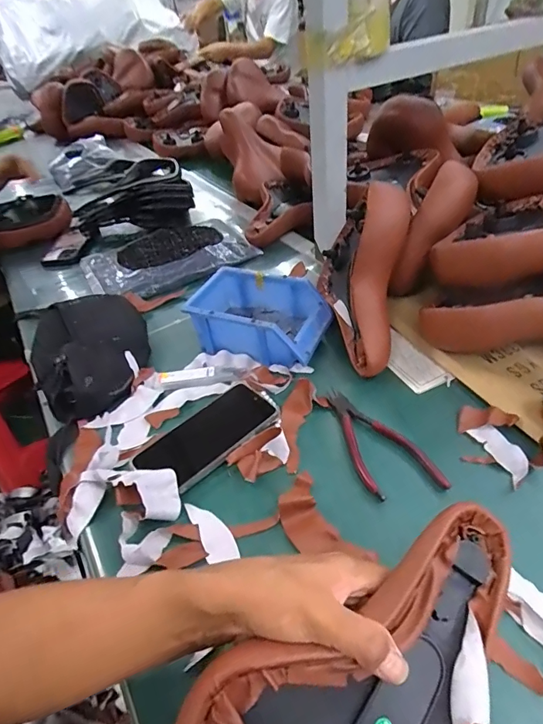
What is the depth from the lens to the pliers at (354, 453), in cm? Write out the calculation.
Edges: (333, 391), (442, 490)
Actual span parallel to the image plane ≈ 15.8 cm
Span in the image = √((442 − 333)² + (490 − 391)²) = 147 px
Focal length ≈ 440 px
Distance from the camera = focal length × actual span / span in the image = 440 × 15.8 / 147 = 47.3 cm
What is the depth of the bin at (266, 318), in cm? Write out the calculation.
Edges: (183, 306), (327, 329)
Actual span parallel to the image plane ≈ 20.3 cm
Span in the image = √((327 − 183)² + (329 − 306)²) = 146 px
Distance from the camera = focal length × actual span / span in the image = 440 × 20.3 / 146 = 61.2 cm
